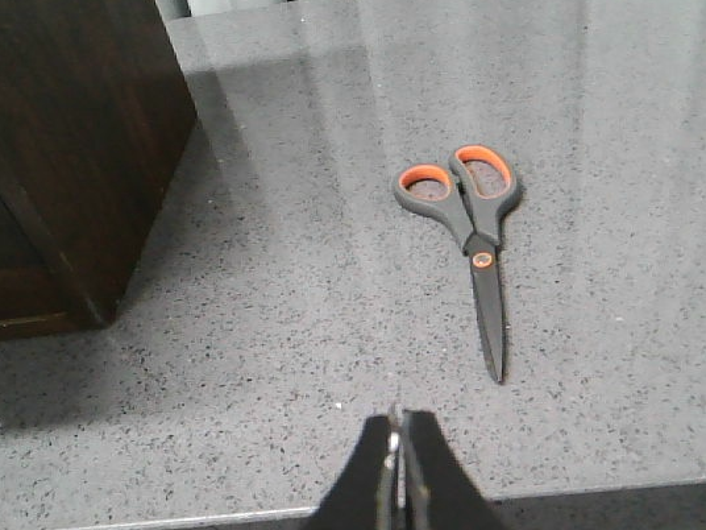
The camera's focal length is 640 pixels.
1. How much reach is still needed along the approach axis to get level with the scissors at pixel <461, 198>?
roughly 30.0 cm
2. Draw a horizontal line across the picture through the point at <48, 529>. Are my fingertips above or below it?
above
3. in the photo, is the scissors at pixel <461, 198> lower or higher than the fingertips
higher
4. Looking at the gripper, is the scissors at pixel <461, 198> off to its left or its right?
right
